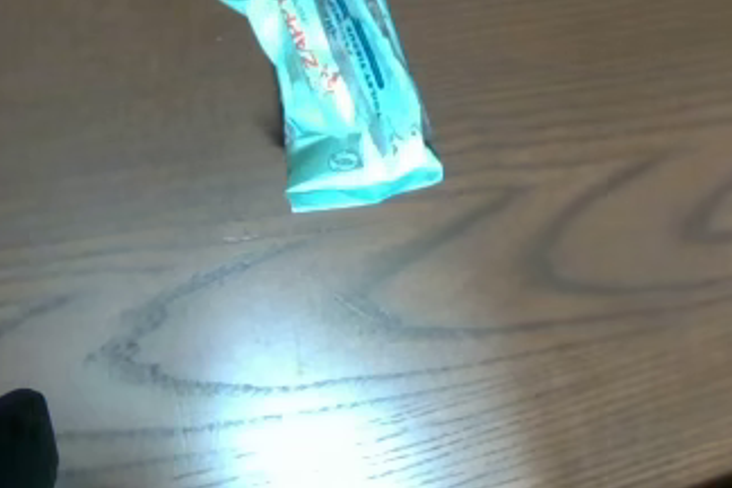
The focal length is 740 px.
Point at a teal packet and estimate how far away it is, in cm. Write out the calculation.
Pixel: (330, 68)
Edge pixels: (279, 90), (401, 48)
Size in pixels = sqrt((401 - 279)^2 + (90 - 48)^2) = 129 px
Real size ≈ 5.6 cm
Depth = focal length * real size / size in pixels = 740 * 5.6 / 129 = 32.1 cm
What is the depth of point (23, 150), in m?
0.32
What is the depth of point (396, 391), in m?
0.37
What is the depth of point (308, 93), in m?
0.31
